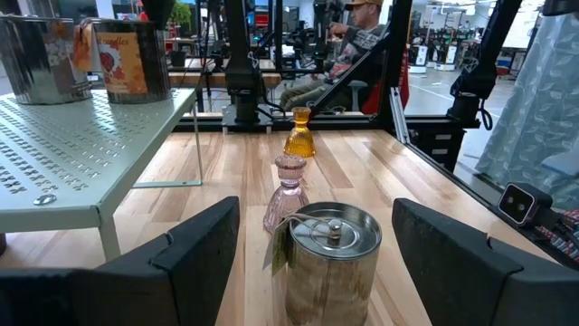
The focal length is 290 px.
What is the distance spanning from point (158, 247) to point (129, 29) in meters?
0.355

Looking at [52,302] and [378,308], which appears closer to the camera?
[52,302]

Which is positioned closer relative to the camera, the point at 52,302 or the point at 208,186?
the point at 52,302

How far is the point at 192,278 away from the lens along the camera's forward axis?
0.067 metres

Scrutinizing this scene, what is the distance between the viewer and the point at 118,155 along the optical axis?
0.233 metres

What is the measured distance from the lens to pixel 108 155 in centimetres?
23.3

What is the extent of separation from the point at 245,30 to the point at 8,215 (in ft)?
1.867

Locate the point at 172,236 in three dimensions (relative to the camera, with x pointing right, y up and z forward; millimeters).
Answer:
(-30, -18, 73)

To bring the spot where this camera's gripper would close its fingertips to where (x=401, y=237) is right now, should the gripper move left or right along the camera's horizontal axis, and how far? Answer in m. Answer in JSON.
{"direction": "right", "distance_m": 0.027}

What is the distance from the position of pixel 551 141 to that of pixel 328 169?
2425mm

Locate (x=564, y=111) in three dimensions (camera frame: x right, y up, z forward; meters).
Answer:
(1.898, 0.373, 2.018)

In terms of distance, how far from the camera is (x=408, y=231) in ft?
0.311

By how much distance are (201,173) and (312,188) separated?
0.198m

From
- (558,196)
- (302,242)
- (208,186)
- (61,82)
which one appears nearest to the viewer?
(302,242)

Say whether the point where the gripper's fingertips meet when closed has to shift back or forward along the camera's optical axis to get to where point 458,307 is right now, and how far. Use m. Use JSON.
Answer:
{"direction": "back", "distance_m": 0.037}

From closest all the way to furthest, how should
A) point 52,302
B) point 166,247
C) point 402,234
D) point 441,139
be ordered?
point 52,302
point 166,247
point 402,234
point 441,139

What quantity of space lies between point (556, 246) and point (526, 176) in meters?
2.450

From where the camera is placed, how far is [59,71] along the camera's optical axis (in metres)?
0.367

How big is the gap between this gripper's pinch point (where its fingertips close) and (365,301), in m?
0.185

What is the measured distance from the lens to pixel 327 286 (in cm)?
23.6

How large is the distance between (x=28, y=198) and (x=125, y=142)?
0.310ft

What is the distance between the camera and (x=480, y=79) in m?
0.777

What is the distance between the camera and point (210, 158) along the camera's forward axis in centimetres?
60.5

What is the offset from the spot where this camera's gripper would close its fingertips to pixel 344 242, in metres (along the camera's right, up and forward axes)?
(0.033, -0.044, 0.131)

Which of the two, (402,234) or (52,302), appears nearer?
(52,302)

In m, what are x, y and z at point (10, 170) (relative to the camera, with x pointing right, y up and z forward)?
(-0.201, -0.004, 0.207)

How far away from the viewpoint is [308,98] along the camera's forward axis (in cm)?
81.2
